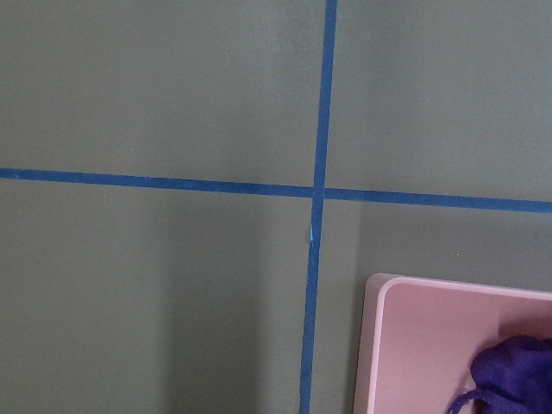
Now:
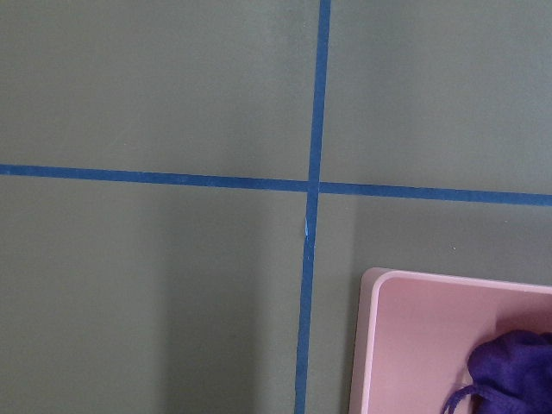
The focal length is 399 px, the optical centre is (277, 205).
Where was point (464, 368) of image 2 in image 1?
[467, 373]
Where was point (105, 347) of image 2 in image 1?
[111, 350]
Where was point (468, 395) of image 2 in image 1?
[471, 400]
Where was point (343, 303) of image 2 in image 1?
[348, 308]
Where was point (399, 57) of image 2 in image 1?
[404, 65]
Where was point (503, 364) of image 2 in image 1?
[505, 369]
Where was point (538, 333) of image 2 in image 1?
[540, 339]
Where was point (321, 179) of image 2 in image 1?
[326, 185]
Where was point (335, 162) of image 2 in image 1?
[340, 168]
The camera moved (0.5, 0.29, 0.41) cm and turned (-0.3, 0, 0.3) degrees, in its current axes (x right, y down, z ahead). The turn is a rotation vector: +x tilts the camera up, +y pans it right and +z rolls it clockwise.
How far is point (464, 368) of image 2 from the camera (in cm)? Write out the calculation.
Match in image 1: (467, 373)
Lens distortion: small
Corrected for the turn = (467, 373) rotated by (0.3, 0, -0.3) degrees = (467, 370)
Shift in x = 467 − 464 = 3 px, too small to triangulate
Estimated depth ≈ 34.5 cm
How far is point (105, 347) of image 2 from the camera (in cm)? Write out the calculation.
Match in image 1: (111, 350)
Lens distortion: small
Corrected for the turn = (111, 350) rotated by (0.3, 0, -0.3) degrees = (112, 349)
Shift in x = 112 − 105 = 7 px, too small to triangulate
Estimated depth ≈ 36.7 cm
